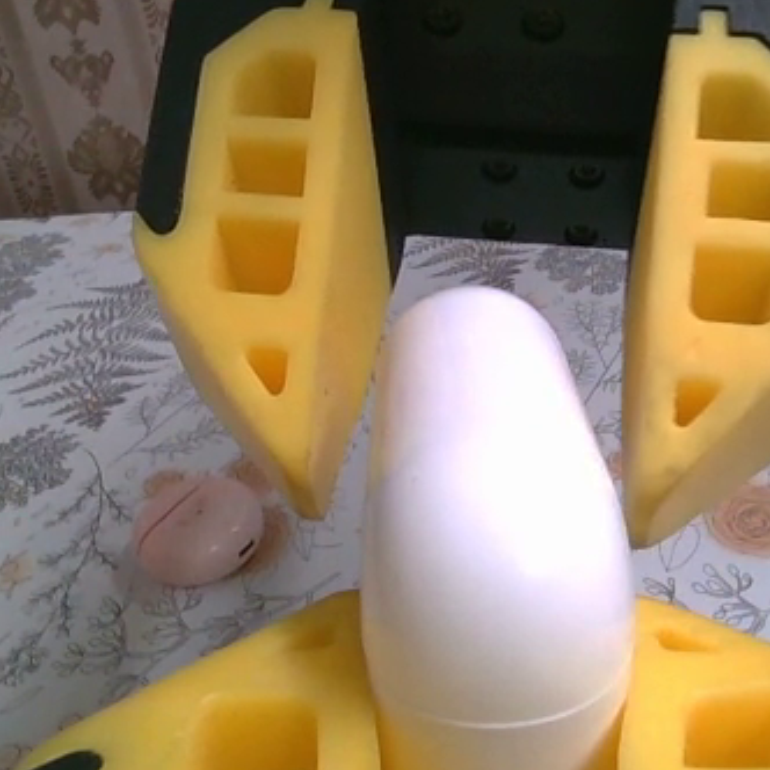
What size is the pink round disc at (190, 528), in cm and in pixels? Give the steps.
Physical span ~ 5.0 cm
Edge pixels: (137, 514), (258, 546)
Apparent span = sqrt((258 - 137)**2 + (546 - 514)**2) = 125 px
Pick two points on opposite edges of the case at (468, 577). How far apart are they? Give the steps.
Physical span ~ 2.0 cm
Edge pixels: (362, 577), (629, 577)
Apparent span = 629 - 362 = 267 px
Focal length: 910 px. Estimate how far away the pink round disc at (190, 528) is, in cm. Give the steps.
Depth = focal length * physical span / apparent span = 910 * 5.0 / 125 = 36.4 cm
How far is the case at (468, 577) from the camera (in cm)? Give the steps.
Depth = focal length * physical span / apparent span = 910 * 2.0 / 267 = 6.8 cm
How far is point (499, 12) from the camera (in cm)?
14.2
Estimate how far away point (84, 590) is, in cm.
34.5
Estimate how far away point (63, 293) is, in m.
0.561
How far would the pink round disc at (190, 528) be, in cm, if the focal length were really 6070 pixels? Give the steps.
Depth = focal length * physical span / apparent span = 6070 * 5.0 / 125 = 242.8 cm
